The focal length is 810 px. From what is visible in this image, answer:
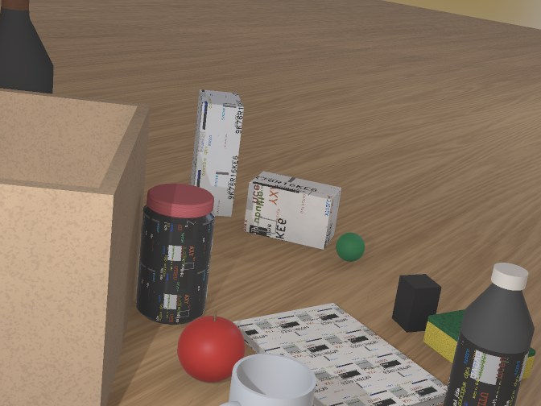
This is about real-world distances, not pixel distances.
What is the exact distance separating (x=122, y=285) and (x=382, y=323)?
33.2 cm

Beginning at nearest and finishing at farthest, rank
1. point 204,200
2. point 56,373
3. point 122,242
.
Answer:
point 56,373 → point 122,242 → point 204,200

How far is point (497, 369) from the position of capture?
0.708 m

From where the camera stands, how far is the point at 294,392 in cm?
65.4

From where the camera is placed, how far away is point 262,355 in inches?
25.56

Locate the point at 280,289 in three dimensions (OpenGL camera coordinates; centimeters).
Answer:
(1.2, -10.7, -99.8)

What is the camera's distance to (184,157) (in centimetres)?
147.5

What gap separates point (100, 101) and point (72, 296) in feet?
0.989

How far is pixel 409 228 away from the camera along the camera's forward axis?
4.154 ft

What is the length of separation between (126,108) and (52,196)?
28.8 cm

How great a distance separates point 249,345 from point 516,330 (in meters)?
0.285

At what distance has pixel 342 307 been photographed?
3.192 feet

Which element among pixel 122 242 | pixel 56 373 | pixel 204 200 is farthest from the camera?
pixel 204 200

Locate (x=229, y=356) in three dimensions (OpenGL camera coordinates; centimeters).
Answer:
(-3.8, -14.3, -75.7)

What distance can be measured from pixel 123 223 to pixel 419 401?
32.9 centimetres

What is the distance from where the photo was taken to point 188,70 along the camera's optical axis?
2268mm

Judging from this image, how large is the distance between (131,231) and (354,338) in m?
0.269

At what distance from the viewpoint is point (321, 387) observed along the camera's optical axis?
778 mm

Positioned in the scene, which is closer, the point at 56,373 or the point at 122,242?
the point at 56,373

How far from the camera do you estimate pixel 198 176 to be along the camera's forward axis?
3.894 ft

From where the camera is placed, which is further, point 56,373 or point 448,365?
point 448,365

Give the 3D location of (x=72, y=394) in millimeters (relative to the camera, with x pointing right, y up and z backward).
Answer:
(-160, -154, -655)
